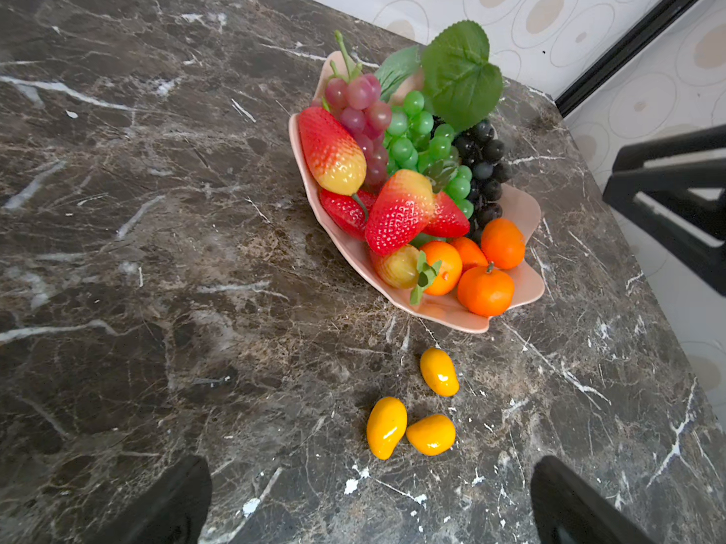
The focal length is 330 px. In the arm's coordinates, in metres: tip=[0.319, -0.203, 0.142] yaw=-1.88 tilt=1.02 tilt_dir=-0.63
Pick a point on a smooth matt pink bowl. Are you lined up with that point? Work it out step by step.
Smooth matt pink bowl: pixel (443, 311)
Where the gripper would land if it went straight down: (263, 476)
Gap right in the image ≈ 0.109 m
Gap up in the image ≈ 0.102 m
Image right, in the arm's axes = (cos(yaw), sin(yaw)) = (cos(-1.88), sin(-1.88)) = (-0.304, -0.953)
Image up, in the arm's axes = (-sin(yaw), cos(yaw)) = (0.953, -0.304)
Move = gap right × image right + gap up × image up = 0.109 × (-0.304, -0.953) + 0.102 × (0.953, -0.304) = (0.064, -0.135) m
Goal = tip + move = (0.319, -0.203) + (0.064, -0.135) = (0.383, -0.338) m
Distance to move = √(0.064² + (-0.135)²) = 0.149 m
Lined up (within 0.02 m)? 0.149 ≥ 0.02, so no
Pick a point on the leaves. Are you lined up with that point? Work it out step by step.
Leaves: pixel (459, 73)
Where the gripper would land if it went straight down: (263, 476)
Gap right in the image ≈ 0.104 m
Gap up in the image ≈ 0.287 m
Image right, in the arm's axes = (cos(yaw), sin(yaw)) = (cos(-1.88), sin(-1.88)) = (-0.304, -0.953)
Image up, in the arm's axes = (-sin(yaw), cos(yaw)) = (0.953, -0.304)
Move = gap right × image right + gap up × image up = 0.104 × (-0.304, -0.953) + 0.287 × (0.953, -0.304) = (0.242, -0.186) m
Goal = tip + move = (0.319, -0.203) + (0.242, -0.186) = (0.561, -0.389) m
Distance to move = √(0.242² + (-0.186)²) = 0.305 m
Lined up (within 0.02 m)? 0.305 ≥ 0.02, so no
